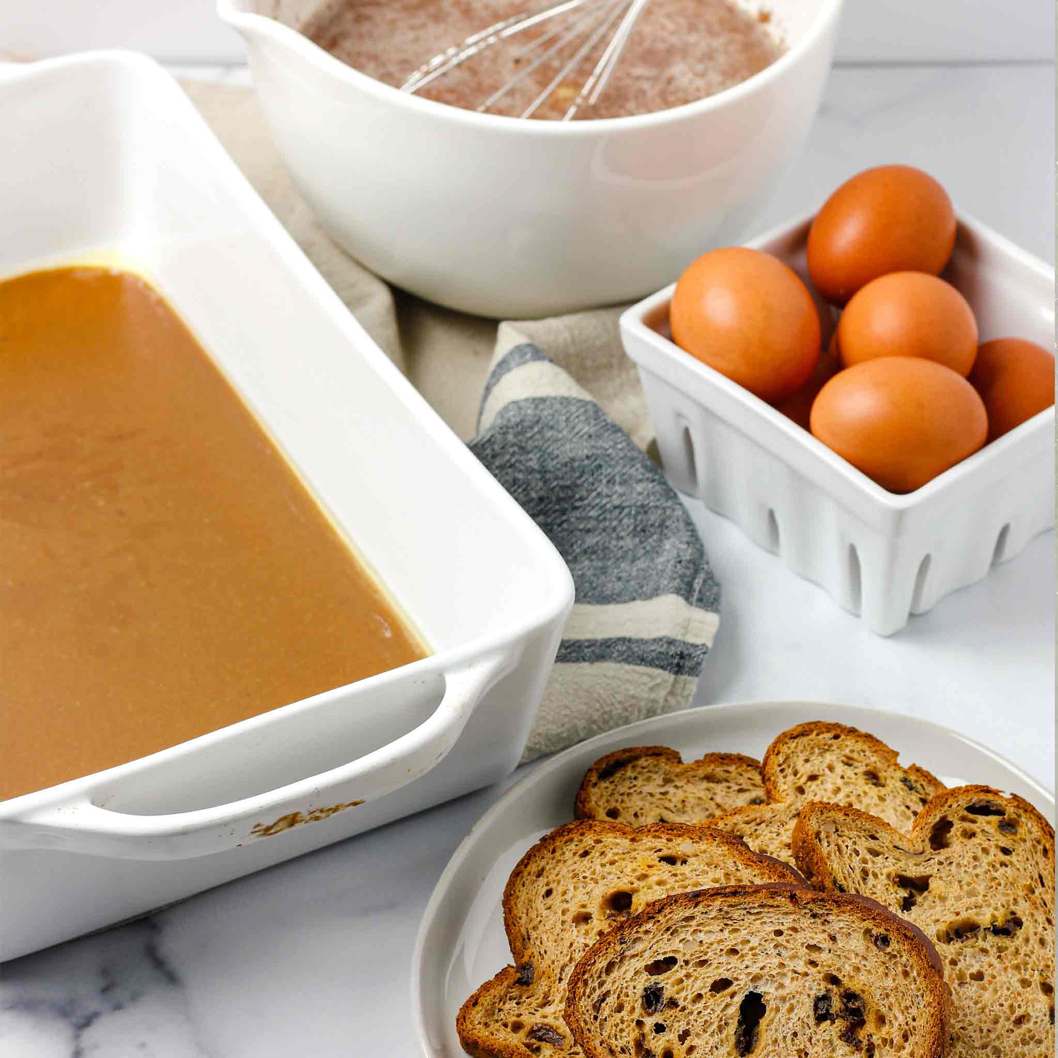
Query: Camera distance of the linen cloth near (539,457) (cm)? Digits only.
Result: 73.7
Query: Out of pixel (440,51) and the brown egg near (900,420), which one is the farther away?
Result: pixel (440,51)
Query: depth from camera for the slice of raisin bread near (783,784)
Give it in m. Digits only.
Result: 0.650
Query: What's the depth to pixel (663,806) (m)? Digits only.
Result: 0.649
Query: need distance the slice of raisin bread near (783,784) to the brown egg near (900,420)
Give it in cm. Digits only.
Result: 11.7
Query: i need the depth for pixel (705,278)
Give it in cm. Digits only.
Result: 70.0
